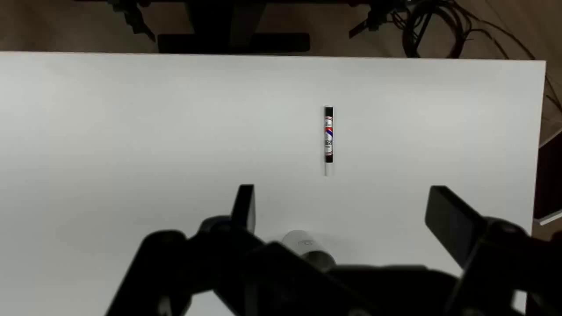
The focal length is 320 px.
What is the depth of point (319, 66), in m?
0.66
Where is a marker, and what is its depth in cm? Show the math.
Location: (328, 110)
Opposite edges: (328, 106), (328, 175)
Size in pixels = 175 - 106 = 69 px
True size ~ 14.5 cm
Distance = focal length * true size / size in pixels = 320 * 14.5 / 69 = 67.2 cm
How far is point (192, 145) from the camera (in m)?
0.62
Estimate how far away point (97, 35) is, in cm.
122.5
